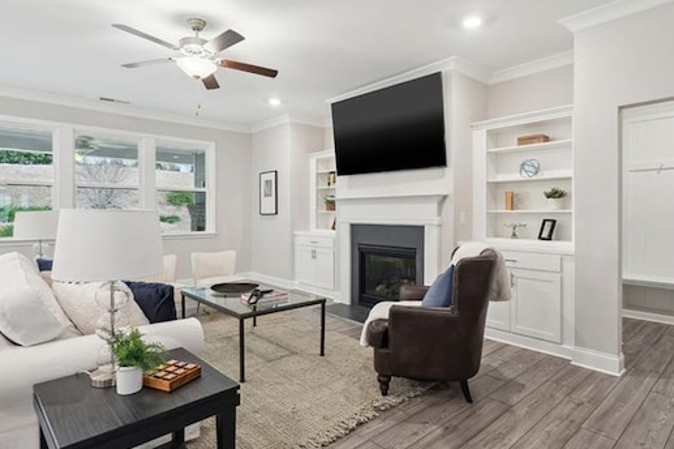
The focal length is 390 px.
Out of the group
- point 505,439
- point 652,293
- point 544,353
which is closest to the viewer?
point 505,439

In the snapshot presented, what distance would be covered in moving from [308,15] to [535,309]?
10.4ft

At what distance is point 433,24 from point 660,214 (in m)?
3.42

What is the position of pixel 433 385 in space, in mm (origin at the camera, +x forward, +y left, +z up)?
(2776, -698, -1154)

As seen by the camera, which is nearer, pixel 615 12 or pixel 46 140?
pixel 615 12

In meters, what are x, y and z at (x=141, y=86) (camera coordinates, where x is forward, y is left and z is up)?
(4.85, 2.40, 1.70)

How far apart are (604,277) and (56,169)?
6334 millimetres

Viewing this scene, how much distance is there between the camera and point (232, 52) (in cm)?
382

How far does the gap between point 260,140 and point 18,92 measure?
10.6ft

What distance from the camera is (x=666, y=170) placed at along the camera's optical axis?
4.14 metres

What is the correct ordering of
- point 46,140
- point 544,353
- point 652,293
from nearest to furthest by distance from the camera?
point 544,353
point 652,293
point 46,140

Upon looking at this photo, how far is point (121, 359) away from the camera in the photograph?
4.98 ft

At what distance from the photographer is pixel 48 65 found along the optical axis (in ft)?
13.8

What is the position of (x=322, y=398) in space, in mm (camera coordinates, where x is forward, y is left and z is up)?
(2582, 89, -1144)

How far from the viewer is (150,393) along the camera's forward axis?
4.98 feet

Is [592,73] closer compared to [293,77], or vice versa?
[592,73]

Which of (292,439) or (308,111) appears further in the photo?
(308,111)

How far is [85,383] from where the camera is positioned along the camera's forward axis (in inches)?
63.4

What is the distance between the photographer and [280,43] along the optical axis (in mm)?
3572

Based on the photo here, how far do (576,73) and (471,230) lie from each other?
68.2 inches

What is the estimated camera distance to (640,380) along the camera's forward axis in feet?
9.10

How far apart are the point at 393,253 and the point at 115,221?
11.3 feet

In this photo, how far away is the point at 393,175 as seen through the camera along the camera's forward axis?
14.9 feet
